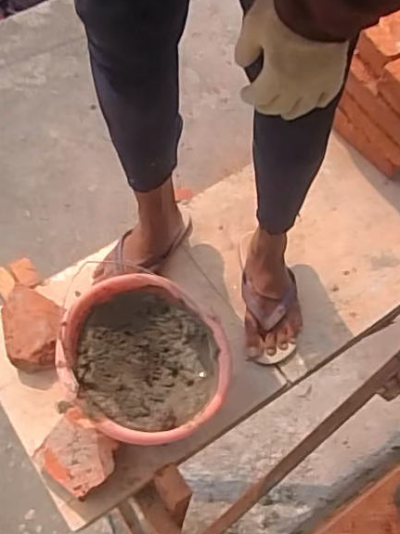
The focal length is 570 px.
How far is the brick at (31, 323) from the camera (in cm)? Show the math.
Edge pixels: (31, 288), (31, 373)
Real size ≈ 14.1 cm
Size in the image = 373 - 288 = 85 px
Distance from the camera = focal length · real size / size in the image = 570 · 14.1 / 85 = 94.6 cm
